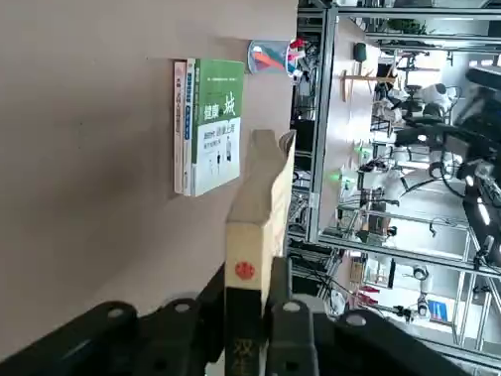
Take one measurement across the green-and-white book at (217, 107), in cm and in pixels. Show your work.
True span ~ 23.3 cm
Edges: (214, 186), (219, 61)
Span in pixels = sqrt((219 - 214)**2 + (186 - 61)**2) = 125 px
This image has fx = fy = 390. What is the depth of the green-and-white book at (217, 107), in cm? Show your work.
Depth = focal length * true span / span in pixels = 390 * 23.3 / 125 = 72.7 cm
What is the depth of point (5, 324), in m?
0.402
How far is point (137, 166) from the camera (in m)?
0.576
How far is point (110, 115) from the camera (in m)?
0.510
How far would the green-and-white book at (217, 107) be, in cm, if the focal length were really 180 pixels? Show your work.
Depth = focal length * true span / span in pixels = 180 * 23.3 / 125 = 33.6 cm
